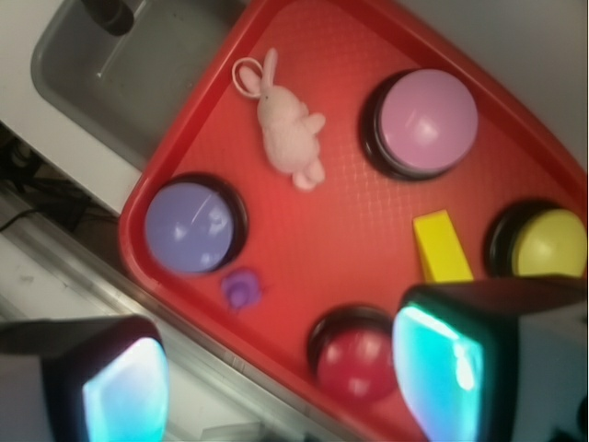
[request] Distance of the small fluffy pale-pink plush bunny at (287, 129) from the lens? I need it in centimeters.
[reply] 23.4cm
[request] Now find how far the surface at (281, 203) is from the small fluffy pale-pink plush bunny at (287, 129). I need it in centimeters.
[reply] 6.3cm
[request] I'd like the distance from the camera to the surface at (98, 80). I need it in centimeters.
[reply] 26.8cm
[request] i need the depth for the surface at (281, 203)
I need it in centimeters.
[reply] 26.5cm
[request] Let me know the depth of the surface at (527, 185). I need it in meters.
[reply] 0.253m
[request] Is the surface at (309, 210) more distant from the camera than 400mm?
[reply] no
